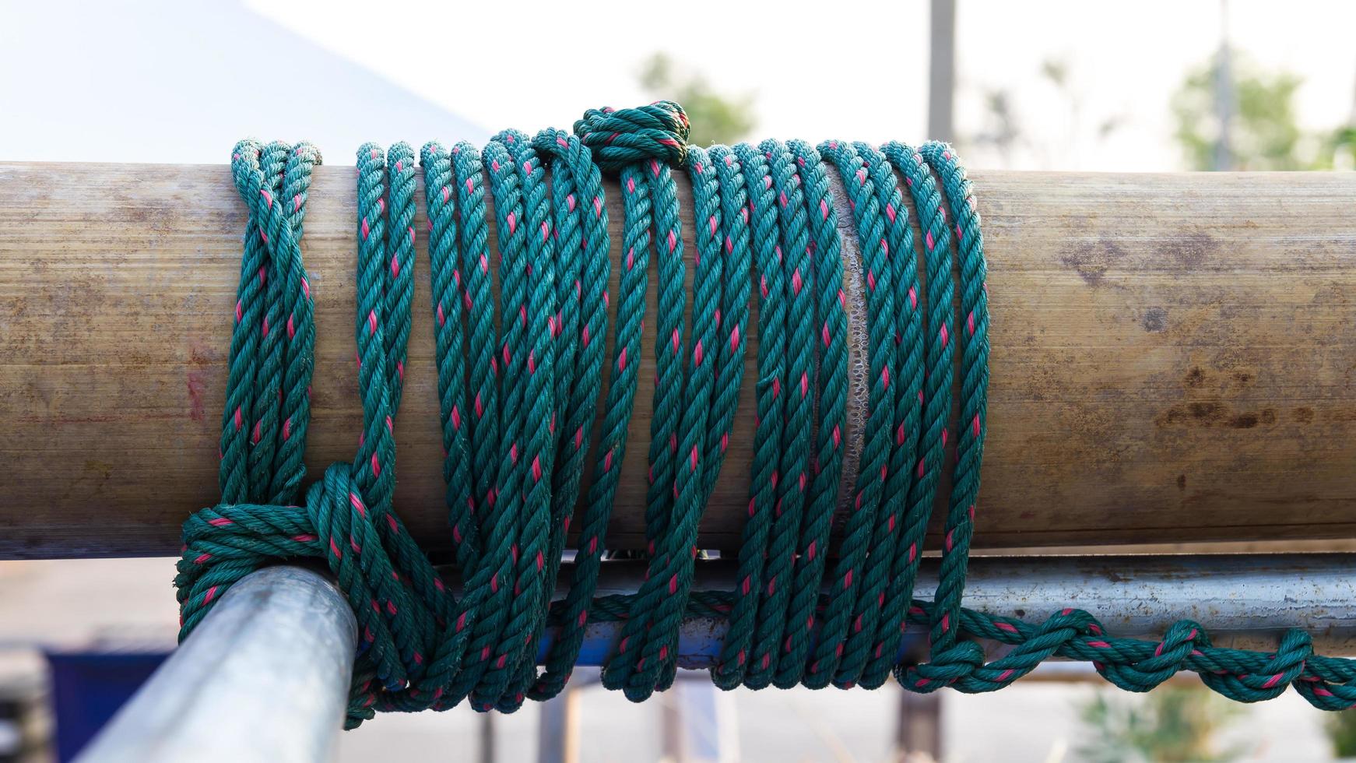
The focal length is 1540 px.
**Question:** How long is the rope knot at pixel (635, 135) in reality?
**Answer:** 3.3 cm.

**Question:** Range to the rope knot at pixel (635, 135)?
**Answer:** 45.5 cm.

